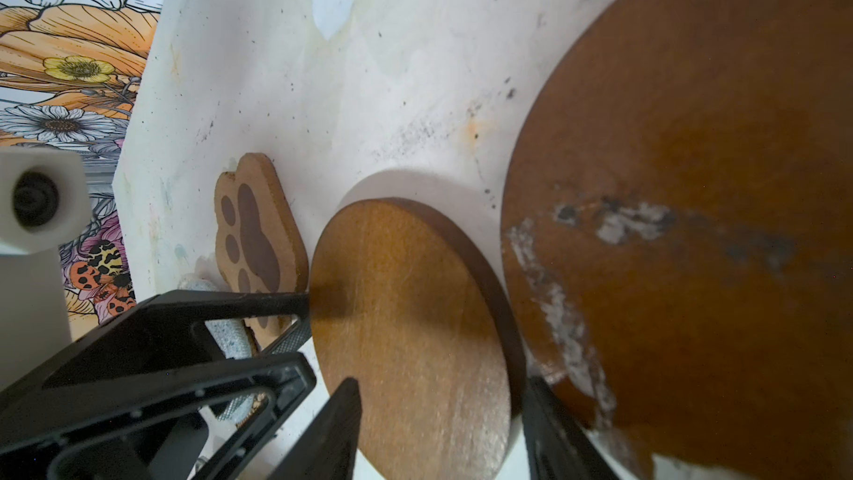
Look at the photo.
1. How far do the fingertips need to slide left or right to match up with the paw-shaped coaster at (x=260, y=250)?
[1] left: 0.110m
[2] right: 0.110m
1
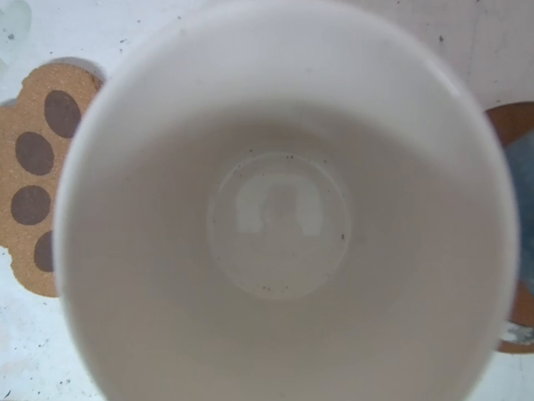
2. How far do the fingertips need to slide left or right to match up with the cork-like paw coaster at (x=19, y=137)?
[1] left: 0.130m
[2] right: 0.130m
1
